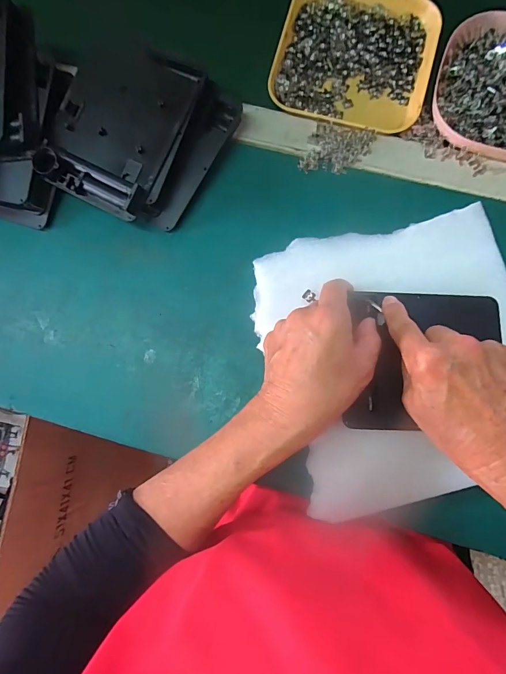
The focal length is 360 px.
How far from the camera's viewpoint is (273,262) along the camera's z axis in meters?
0.327

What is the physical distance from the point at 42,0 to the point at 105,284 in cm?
35.3

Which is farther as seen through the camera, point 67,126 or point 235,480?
point 67,126

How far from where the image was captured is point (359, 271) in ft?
1.042

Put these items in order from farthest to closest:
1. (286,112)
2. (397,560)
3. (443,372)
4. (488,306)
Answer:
(286,112) > (488,306) > (397,560) > (443,372)

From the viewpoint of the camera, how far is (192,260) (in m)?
0.335

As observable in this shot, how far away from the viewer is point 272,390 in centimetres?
26.2

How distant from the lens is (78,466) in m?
0.530

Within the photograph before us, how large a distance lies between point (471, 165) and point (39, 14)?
0.483 m

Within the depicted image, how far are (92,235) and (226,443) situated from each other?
0.765 ft

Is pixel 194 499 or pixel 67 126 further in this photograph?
pixel 67 126

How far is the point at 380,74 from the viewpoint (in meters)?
0.357

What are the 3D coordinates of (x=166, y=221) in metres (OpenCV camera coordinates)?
(-0.081, -0.108, 0.340)

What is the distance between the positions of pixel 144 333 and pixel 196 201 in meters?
0.131

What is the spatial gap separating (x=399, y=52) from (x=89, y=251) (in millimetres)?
358

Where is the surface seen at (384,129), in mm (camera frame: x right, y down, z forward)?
(124, -197, 346)

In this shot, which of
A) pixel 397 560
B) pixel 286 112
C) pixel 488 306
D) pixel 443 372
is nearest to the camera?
pixel 443 372

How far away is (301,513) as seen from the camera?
30.8cm

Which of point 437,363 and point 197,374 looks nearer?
point 437,363

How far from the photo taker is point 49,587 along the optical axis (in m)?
0.238

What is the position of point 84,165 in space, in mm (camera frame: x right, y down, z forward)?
(-148, -151, 320)

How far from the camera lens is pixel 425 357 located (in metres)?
0.234

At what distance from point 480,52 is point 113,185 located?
349 millimetres
